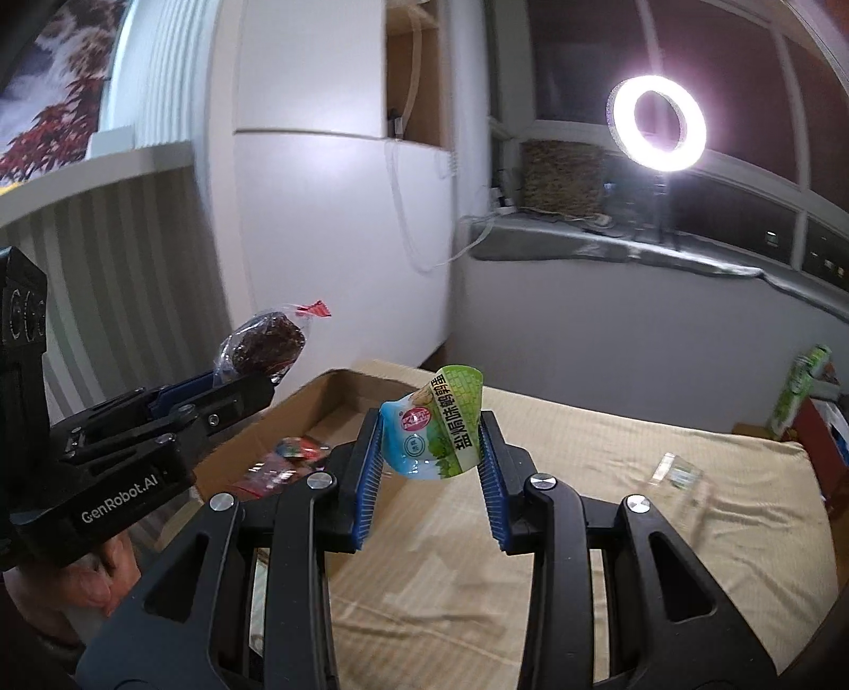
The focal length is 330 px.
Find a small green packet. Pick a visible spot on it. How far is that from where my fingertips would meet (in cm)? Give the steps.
Where the fingertips would meet: at (427, 426), depth ~ 12.9 cm
Small green packet: at (429, 439), depth ~ 9.7 cm
Forward = object depth - fingertip depth = 9.7 - 12.9 = -3.2 cm
Right of the fingertips ~ 0.0 cm
Down from the fingertips ~ -0.5 cm
Straight-line distance = sqrt(forward**2 + right**2 + down**2) = sqrt((-3.2)**2 + 0.0**2 + (-0.5)**2) = 3.2 cm
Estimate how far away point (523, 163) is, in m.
1.249
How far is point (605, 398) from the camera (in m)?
0.806
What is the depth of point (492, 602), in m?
0.197
